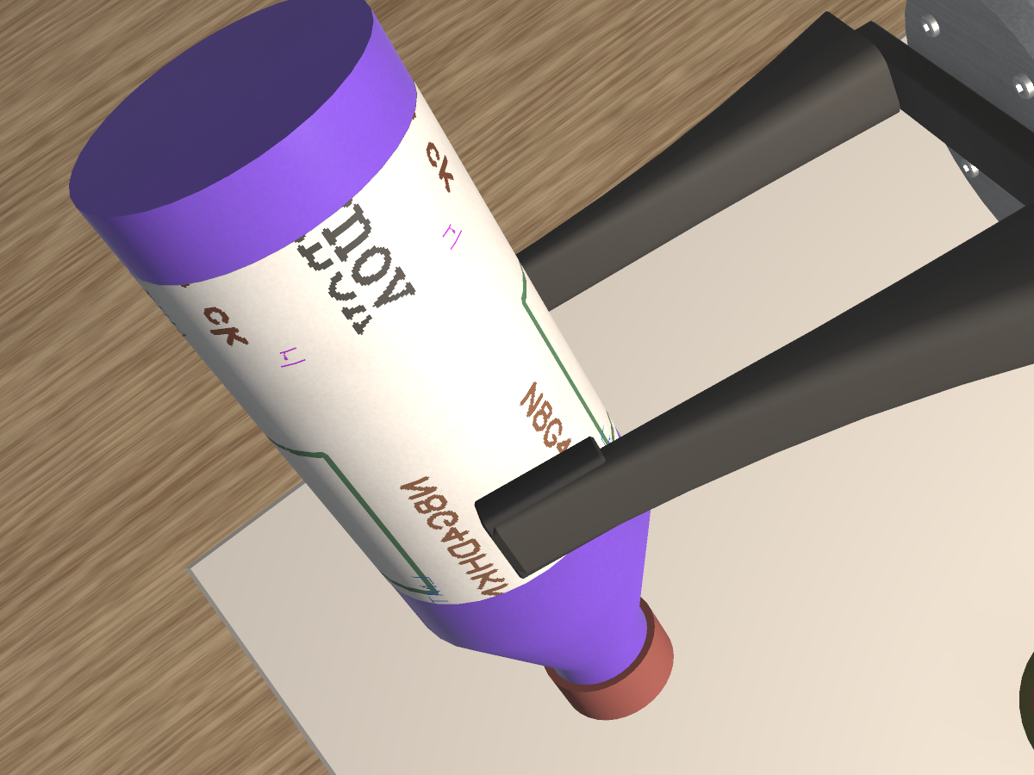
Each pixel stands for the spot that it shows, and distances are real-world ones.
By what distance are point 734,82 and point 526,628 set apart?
3.944 feet

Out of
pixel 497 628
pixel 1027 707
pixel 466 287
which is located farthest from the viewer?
pixel 1027 707

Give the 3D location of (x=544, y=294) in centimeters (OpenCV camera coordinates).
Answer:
(0.6, -2.1, 30.1)

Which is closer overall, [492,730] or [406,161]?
[406,161]

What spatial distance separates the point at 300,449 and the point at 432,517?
0.028 m

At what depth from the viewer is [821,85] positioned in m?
0.293

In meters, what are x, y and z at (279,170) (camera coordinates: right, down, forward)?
(-0.036, -0.033, 0.201)

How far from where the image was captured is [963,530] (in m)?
0.533

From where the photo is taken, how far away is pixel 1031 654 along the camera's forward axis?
52.1 cm

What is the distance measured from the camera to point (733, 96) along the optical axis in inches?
12.02

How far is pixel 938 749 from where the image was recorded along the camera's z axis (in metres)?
0.513

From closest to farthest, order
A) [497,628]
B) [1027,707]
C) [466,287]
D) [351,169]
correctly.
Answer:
[351,169], [466,287], [497,628], [1027,707]

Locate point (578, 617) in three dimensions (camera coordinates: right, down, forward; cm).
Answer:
(1.3, 4.8, 27.3)

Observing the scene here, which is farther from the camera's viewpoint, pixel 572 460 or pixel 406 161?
pixel 572 460

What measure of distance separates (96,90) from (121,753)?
27.00 inches

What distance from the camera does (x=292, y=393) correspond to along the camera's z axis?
228mm

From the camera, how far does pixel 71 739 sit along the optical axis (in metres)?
1.249

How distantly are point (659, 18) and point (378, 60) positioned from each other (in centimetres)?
125.7

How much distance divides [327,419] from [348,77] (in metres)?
0.061

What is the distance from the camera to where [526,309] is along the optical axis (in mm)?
247

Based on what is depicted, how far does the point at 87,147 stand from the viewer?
23.4cm

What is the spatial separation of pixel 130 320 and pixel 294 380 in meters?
1.173
